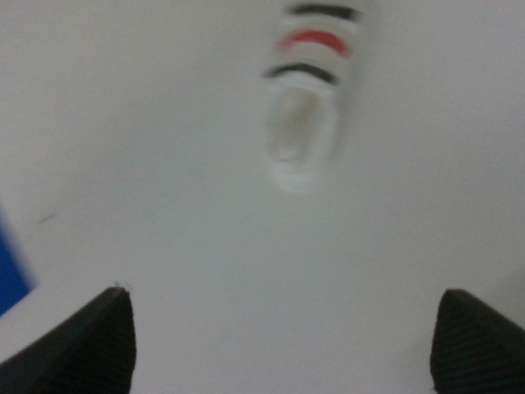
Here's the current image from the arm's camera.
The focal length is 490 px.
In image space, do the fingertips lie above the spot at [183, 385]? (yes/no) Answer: yes
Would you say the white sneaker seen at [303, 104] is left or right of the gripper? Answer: right
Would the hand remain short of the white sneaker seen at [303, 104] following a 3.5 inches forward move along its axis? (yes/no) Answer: yes
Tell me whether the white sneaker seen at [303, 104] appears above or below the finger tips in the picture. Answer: above
